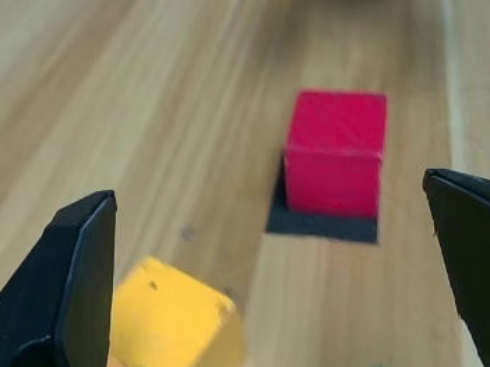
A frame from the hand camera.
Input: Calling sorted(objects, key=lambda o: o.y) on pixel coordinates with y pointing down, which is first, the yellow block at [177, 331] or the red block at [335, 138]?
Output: The red block.
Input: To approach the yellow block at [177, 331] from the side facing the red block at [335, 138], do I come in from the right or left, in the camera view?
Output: Right.
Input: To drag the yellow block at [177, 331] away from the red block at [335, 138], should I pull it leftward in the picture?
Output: Yes.
